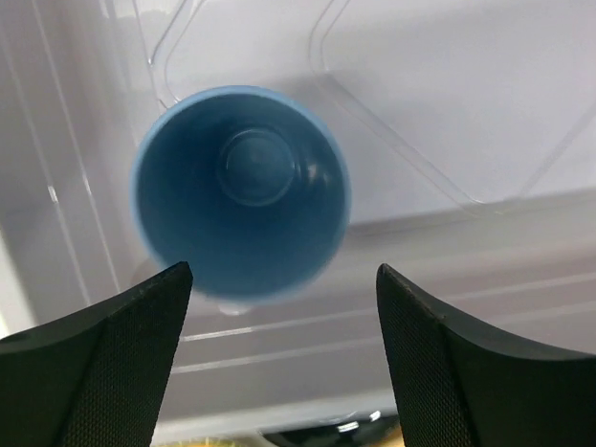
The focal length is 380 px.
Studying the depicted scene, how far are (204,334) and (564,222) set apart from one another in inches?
11.40

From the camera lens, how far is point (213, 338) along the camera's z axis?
0.833 feet

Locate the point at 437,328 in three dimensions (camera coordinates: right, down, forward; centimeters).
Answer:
(3.2, 2.4, 8.4)

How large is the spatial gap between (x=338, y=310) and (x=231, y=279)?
0.120 meters

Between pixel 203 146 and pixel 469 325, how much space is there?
19.0cm

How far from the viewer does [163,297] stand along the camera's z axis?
0.117m

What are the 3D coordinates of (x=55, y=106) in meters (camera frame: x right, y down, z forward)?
(-0.138, -0.066, 0.212)

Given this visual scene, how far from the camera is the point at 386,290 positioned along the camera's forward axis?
0.130 meters

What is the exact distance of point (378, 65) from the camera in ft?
0.844

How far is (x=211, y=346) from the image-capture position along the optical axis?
0.247 metres

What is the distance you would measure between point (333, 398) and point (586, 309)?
0.173 m

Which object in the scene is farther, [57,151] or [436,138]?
[436,138]

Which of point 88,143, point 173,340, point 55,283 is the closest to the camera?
point 173,340

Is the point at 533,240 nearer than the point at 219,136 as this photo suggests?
No

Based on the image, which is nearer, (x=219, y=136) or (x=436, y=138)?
(x=219, y=136)

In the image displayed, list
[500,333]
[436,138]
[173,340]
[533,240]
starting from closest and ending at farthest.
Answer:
[500,333] → [173,340] → [436,138] → [533,240]

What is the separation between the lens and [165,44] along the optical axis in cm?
25.0

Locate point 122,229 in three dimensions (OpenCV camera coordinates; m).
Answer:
(-0.123, 0.004, 0.262)

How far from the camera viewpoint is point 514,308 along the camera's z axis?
243mm

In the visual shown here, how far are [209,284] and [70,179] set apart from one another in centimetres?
12.2

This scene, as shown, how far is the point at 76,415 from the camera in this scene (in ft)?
0.236

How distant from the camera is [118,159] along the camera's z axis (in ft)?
0.849

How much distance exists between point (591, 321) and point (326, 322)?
16.3 cm
